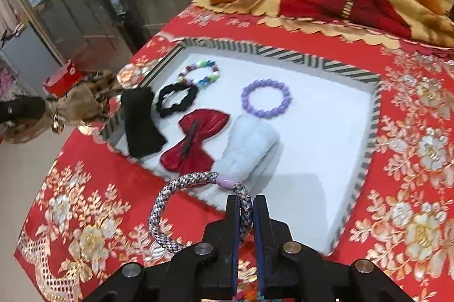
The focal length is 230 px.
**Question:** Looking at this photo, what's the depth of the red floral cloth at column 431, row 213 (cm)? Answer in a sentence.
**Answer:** From the viewpoint of this photo, the red floral cloth at column 431, row 213 is 18.4 cm away.

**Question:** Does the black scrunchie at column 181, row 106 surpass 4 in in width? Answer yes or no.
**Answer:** No.

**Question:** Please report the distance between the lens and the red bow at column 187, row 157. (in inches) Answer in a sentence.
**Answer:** In this image, the depth of the red bow at column 187, row 157 is roughly 10.3 in.

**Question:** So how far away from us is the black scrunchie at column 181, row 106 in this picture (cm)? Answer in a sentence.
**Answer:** The black scrunchie at column 181, row 106 lies at roughly 32.0 cm from the camera.

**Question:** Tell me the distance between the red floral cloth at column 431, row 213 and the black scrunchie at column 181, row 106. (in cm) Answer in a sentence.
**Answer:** The direct distance between the red floral cloth at column 431, row 213 and the black scrunchie at column 181, row 106 works out to 35.2 cm.

